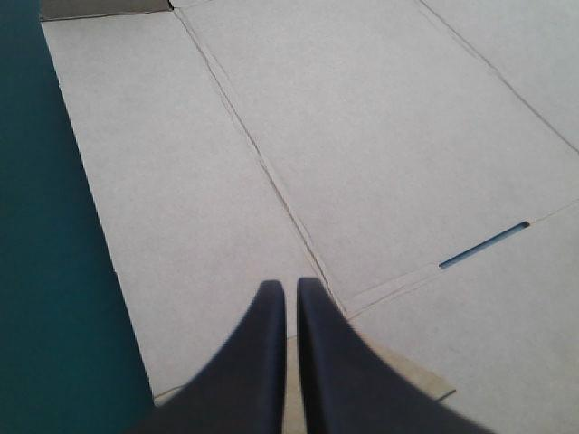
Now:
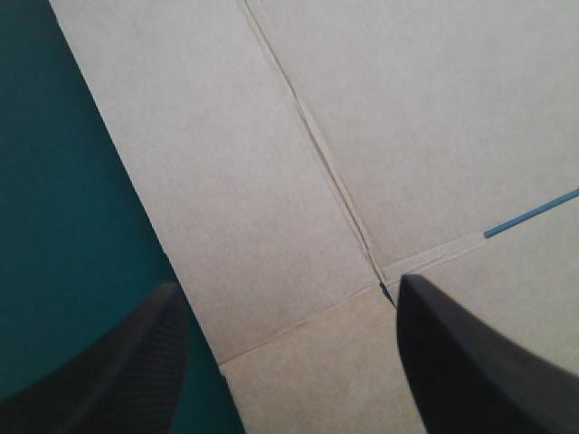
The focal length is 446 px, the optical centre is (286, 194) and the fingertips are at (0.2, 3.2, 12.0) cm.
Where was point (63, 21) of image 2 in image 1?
[64, 84]
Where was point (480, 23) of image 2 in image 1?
[411, 103]
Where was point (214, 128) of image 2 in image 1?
[183, 170]
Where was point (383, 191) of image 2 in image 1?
[339, 229]
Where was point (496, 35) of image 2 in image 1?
[425, 110]
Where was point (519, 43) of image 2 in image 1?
[445, 115]
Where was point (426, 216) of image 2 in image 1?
[382, 251]
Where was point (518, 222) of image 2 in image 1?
[470, 254]
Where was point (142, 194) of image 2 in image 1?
[103, 217]
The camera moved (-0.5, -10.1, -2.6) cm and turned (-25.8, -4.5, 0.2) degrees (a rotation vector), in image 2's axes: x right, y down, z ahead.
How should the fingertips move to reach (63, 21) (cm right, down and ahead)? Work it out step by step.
In image 1: (64, 84)
Lens distortion: small
Without the rotation = (64, 84) rotated by (25.8, 4.5, -0.2) degrees = (56, -164)
Parallax in y = -164 − 21 = -185 px
Pixels from centre = -164 − 194 = -358 px
Depth = (focal length × move down − pixels from centre × move ahead) / parallax = (446 × (-10.1) − (-358) × (-2.6)) / (-185) = (-4504.6 − 930.8) / (-185) = -5435.4 / (-185) = 29.4 cm
Right of the camera ≈ -14.4 cm
Down from the camera ≈ -11.3 cm
From the fingertips = (right, down, depth) − fingertips = (-14.4, -11.3, 29.4) − (0.2, 3.2, 12.0) = (-14.6, -14.5, 17.4) cm
Between the fingers? no
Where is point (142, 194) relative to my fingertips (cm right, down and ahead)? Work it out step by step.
In image 1: (103, 217)
Lens distortion: small
Without the rotation = (103, 217) rotated by (25.8, 4.5, -0.2) degrees = (130, 9)
Parallax in y = 9 − 194 = -185 px
Pixels from centre = 9 − 194 = -185 px
Depth = (focal length × move down − pixels from centre × move ahead) / parallax = (446 × (-10.1) − (-185) × (-2.6)) / (-185) = (-4504.6 − 481) / (-185) = -4985.6 / (-185) = 26.9 cm
Right of the camera = (x − centre x) × depth / focal length = (142 − 286) × 26.9 / 446 = -8.7 cm
Down from the camera = (y − centre y) × depth / focal length = (194 − 194) × 26.9 / 446 = 0.0 cm
From the fingertips = (right, down, depth) − fingertips = (-8.7, 0.0, 26.9) − (0.2, 3.2, 12.0) = (-8.9, -3.2, 14.9) cm
Between the fingers? no
